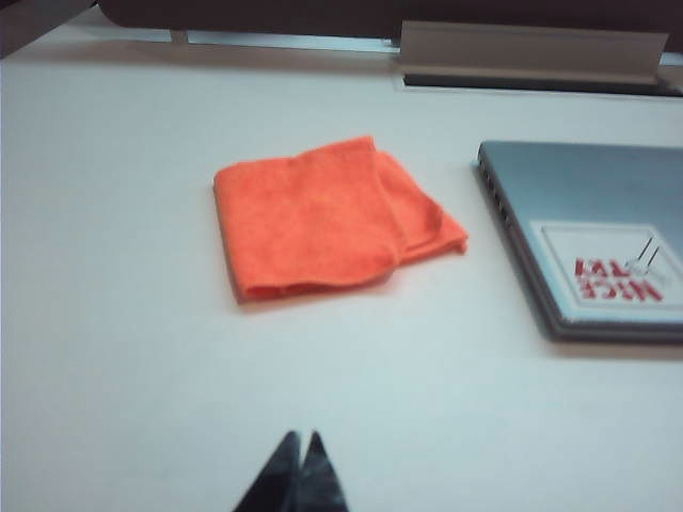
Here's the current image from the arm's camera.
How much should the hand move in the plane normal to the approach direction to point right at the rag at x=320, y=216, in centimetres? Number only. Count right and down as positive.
(-1.5, 6.7)
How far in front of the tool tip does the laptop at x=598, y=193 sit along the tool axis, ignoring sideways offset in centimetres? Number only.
29.7
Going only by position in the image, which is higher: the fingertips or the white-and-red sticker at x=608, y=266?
the white-and-red sticker at x=608, y=266
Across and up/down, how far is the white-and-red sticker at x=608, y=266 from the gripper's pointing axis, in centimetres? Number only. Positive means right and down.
(17.3, 7.8)
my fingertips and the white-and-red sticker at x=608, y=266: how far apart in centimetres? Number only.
28.2
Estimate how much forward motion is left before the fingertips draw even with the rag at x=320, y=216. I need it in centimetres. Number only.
26.3
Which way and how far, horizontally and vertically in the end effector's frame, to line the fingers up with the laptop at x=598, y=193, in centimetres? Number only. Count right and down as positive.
(20.1, 6.3)
